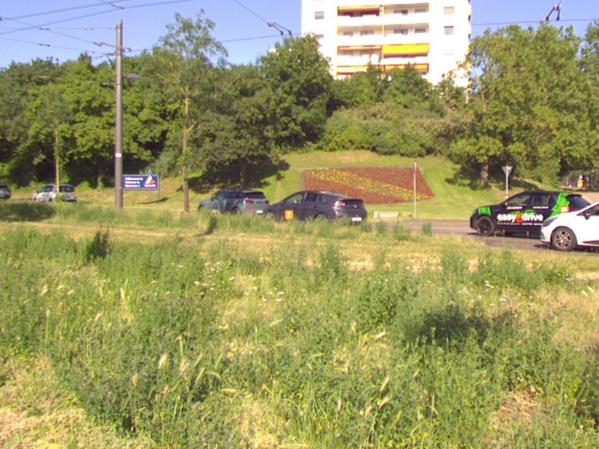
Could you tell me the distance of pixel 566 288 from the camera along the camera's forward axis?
9.15 metres

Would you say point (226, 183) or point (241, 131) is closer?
point (241, 131)

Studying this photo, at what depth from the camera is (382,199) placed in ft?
142

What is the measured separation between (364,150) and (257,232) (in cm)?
3580

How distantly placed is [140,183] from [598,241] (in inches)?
1412

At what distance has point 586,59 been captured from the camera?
227 feet

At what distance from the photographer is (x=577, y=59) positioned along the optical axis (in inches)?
2757

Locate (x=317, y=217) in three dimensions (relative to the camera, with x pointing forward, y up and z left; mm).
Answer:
(23084, 256, -642)

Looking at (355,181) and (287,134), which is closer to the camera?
(355,181)

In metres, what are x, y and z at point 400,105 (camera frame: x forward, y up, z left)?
(57.61, 10.31, -9.03)

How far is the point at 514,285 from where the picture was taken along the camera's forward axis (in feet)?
28.8

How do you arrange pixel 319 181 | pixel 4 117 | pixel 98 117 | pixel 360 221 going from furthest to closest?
pixel 98 117 → pixel 319 181 → pixel 4 117 → pixel 360 221

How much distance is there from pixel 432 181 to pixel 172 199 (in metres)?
19.5

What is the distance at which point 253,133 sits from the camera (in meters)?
45.0

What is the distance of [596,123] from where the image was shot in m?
70.1

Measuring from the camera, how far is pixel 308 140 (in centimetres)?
5424

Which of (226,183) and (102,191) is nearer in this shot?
(226,183)

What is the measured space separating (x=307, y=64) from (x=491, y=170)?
16.8 metres

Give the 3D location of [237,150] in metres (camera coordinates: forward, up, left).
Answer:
(43.75, 4.82, 4.07)

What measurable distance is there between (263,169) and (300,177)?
12.3 ft

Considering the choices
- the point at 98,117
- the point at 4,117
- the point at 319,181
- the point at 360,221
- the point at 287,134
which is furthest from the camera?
the point at 98,117

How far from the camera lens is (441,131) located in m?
52.7

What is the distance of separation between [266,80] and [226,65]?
27.1 metres
